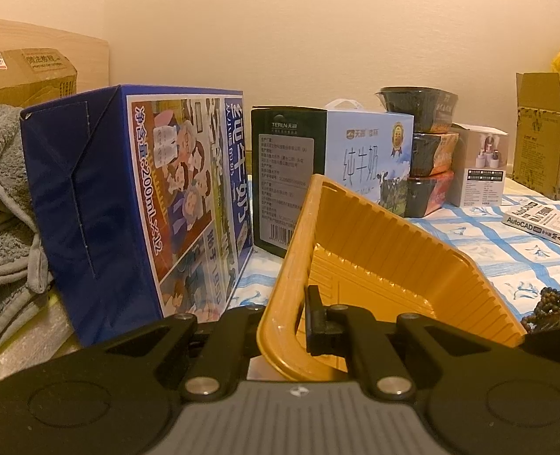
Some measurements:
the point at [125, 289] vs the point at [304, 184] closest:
the point at [125, 289]
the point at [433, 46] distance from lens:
103 cm
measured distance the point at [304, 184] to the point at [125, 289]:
25 cm
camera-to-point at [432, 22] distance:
99 cm
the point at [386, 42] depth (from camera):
105 cm
